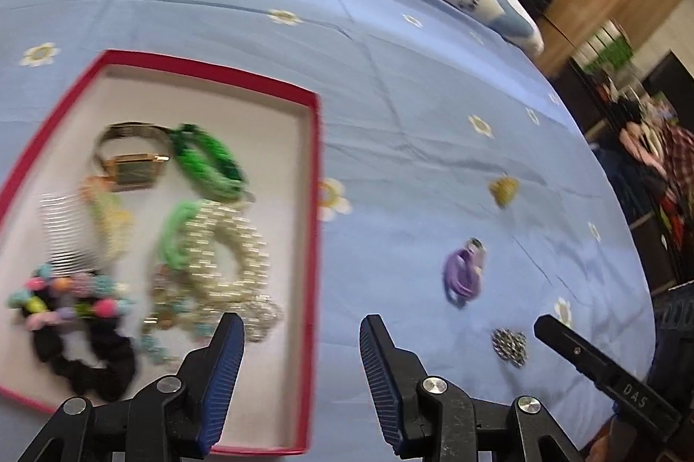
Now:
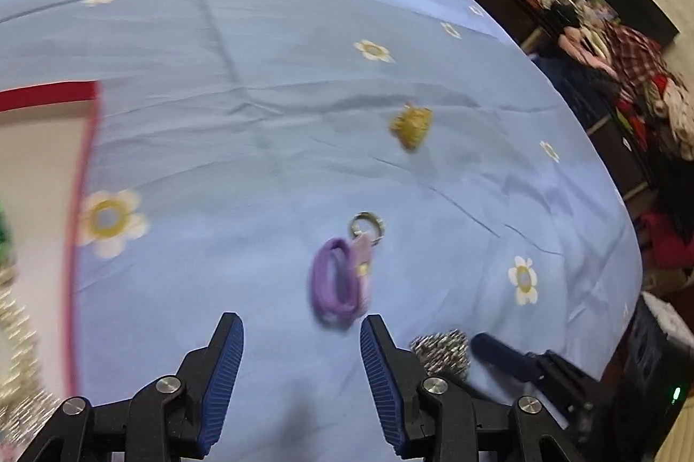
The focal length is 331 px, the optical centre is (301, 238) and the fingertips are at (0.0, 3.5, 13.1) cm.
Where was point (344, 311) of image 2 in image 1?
[465, 293]
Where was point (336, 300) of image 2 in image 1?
[461, 285]
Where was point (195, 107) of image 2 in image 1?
[371, 136]
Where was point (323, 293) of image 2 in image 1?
[453, 279]
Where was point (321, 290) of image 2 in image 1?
[452, 277]
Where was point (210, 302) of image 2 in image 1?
[389, 268]
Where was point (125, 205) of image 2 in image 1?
[334, 189]
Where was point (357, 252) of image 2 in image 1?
[474, 260]
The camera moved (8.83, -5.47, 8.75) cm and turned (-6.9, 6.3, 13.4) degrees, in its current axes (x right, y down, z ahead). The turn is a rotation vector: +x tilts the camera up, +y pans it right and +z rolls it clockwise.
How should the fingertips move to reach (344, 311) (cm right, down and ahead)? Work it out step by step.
Same point in image 1: (465, 293)
Lens distortion: noticeable, but triangulation still works here
Corrected for the turn = (465, 293) rotated by (6.9, -6.3, -13.4) degrees = (425, 218)
Parallax in y = 218 − 311 = -93 px
Pixels from centre = 218 − 238 = -20 px
Depth = (focal length × move down − pixels from centre × move ahead) / parallax = (331 × (-5.47) − (-20) × 8.75) / (-93) = (-1810.57 − (-175)) / (-93) = -1635.57 / (-93) = 17.6 cm
Right of the camera = (x − centre x) × depth / focal length = (344 − 301) × 17.6 / 331 = 2.3 cm
Down from the camera = (y − centre y) × depth / focal length = (311 − 238) × 17.6 / 331 = 3.9 cm
From the fingertips = (right, down, depth) − fingertips = (2.3, 3.9, 17.6) − (0.0, 3.5, 13.1) = (2.3, 0.4, 4.5) cm
Is that point where the fingertips would close? no
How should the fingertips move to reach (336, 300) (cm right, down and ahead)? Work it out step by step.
Same point in image 1: (461, 285)
Lens distortion: noticeable, but triangulation still works here
Corrected for the turn = (461, 285) rotated by (6.9, -6.3, -13.4) degrees = (420, 212)
Parallax in y = 212 − 300 = -88 px
Pixels from centre = 212 − 238 = -26 px
Depth = (focal length × move down − pixels from centre × move ahead) / parallax = (331 × (-5.47) − (-26) × 8.75) / (-88) = (-1810.57 − (-227.5)) / (-88) = -1583.07 / (-88) = 18.0 cm
Right of the camera = (x − centre x) × depth / focal length = (336 − 301) × 18.0 / 331 = 1.9 cm
Down from the camera = (y − centre y) × depth / focal length = (300 − 238) × 18.0 / 331 = 3.4 cm
From the fingertips = (right, down, depth) − fingertips = (1.9, 3.4, 18.0) − (0.0, 3.5, 13.1) = (1.9, -0.1, 4.9) cm
Is that point where the fingertips would close? no
